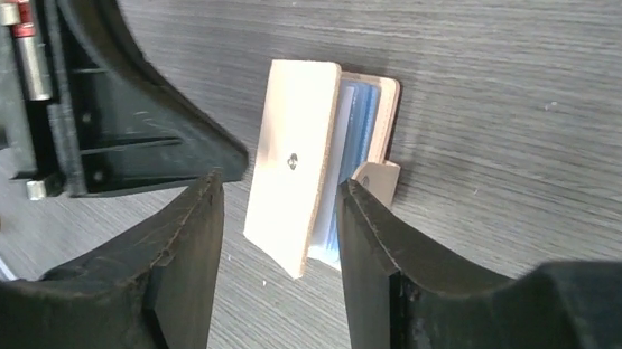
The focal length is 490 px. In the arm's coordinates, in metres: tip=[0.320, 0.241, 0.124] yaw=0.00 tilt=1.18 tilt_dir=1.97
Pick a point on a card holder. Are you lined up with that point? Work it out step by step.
Card holder: pixel (330, 110)
Going straight down, the gripper lands at: (436, 193)
Error right in the image ≈ -0.032 m
Error up in the image ≈ 0.038 m
Image right, in the arm's axes = (cos(yaw), sin(yaw)) = (cos(0.00), sin(0.00)) = (1.000, 0.000)
Image up, in the arm's axes = (-sin(yaw), cos(yaw)) = (0.000, 1.000)
Move = error right * image right + error up * image up = -0.032 * (1.000, 0.000) + 0.038 * (0.000, 1.000) = (-0.032, 0.038) m
Goal = tip + move = (0.320, 0.241) + (-0.032, 0.038) = (0.288, 0.279) m
Length of the move = sqrt((-0.032)^2 + 0.038^2) = 0.050 m
Lined up (within 0.02 m)? 0.050 >= 0.02, so no
